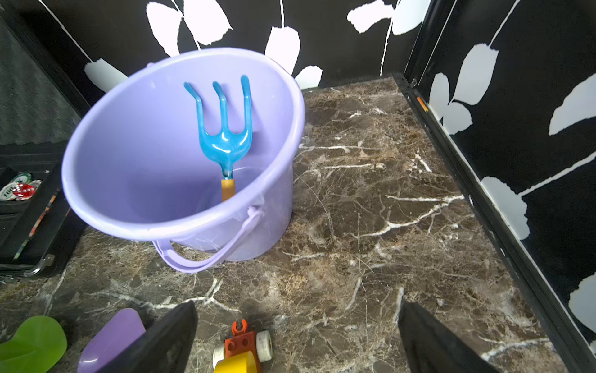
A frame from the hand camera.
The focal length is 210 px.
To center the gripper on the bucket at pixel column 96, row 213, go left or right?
Left
